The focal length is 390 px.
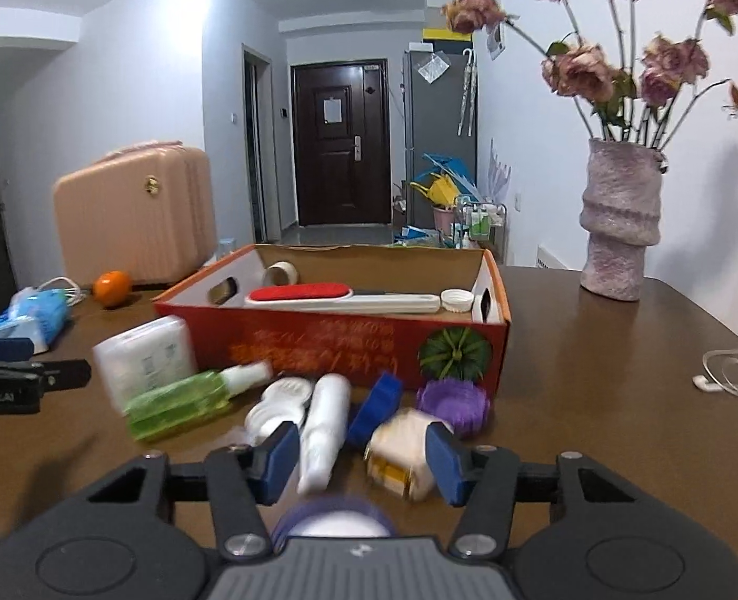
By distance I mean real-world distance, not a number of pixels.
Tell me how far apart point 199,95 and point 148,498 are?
3022mm

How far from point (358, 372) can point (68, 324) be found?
499mm

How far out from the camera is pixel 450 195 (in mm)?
2620

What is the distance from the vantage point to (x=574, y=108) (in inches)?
41.66

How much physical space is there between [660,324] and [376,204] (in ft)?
14.947

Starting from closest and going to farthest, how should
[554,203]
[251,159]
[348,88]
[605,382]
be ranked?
[605,382], [554,203], [251,159], [348,88]

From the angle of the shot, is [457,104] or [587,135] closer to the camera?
[587,135]

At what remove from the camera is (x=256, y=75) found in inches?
138.82

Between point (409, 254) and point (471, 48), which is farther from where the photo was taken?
point (471, 48)

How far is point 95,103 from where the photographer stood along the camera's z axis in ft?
7.795

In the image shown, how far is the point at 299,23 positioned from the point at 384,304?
4750 millimetres

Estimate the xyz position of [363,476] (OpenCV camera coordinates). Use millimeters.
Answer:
(-3, 114, 235)

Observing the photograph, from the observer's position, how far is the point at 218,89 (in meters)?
2.639

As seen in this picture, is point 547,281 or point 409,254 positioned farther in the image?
point 547,281

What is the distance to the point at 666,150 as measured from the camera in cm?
58.5

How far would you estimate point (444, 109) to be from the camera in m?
2.759

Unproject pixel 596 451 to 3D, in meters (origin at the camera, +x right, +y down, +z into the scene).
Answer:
(0.170, 0.108, 0.240)

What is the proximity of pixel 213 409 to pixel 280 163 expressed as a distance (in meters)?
4.415

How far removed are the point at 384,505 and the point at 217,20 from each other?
3.450 meters

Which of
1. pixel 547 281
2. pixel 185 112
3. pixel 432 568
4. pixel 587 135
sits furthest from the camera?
pixel 185 112

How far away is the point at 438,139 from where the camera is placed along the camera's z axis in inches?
112.18

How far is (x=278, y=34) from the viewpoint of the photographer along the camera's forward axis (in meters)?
3.778

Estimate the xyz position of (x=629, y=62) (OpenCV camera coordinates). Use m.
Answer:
(0.610, -0.577, 0.645)
